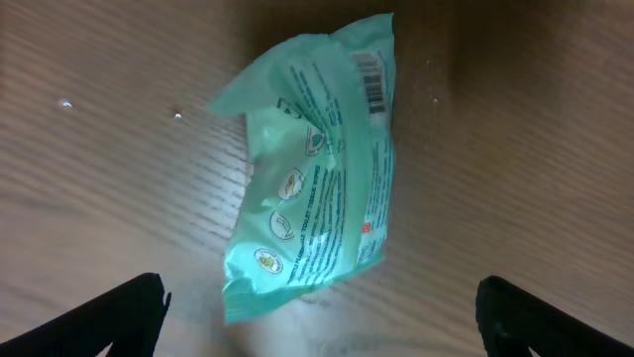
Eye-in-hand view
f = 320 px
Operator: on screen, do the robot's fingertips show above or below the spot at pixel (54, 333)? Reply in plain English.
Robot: In the photo, the robot's fingertips are above the spot at pixel (54, 333).
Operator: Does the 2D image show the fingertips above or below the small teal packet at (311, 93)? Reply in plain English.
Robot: The fingertips appear below the small teal packet at (311, 93) in the 2D image.
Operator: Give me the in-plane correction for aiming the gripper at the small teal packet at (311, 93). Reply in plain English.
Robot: 0.1 in to the left and 2.0 in up, roughly.
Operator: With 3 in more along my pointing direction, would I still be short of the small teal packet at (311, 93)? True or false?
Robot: False
